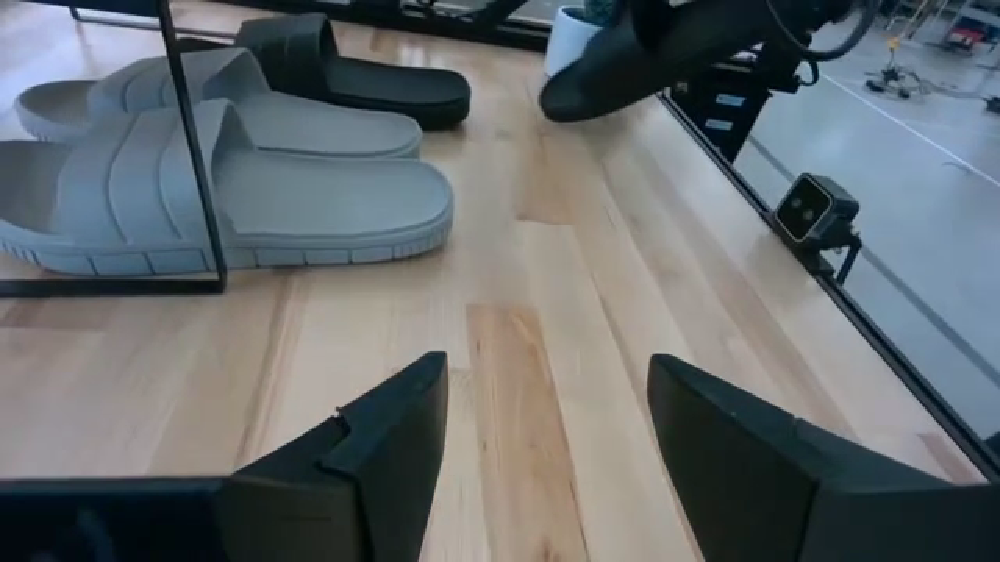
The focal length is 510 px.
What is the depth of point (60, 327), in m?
0.225
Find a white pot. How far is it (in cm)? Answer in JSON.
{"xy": [574, 32], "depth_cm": 56.9}
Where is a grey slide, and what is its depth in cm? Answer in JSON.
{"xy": [102, 217], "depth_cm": 24.5}
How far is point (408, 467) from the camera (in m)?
0.078
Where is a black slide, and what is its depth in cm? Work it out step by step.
Pixel: (289, 41)
Edge pixels: (237, 37), (470, 96)
Size in the image = √((470 - 237)² + (96 - 37)²) = 240 px
Actual size ≈ 20.8 cm
Distance = focal length × actual size / size in the image = 510 × 20.8 / 240 = 44.2 cm
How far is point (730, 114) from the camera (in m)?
0.695
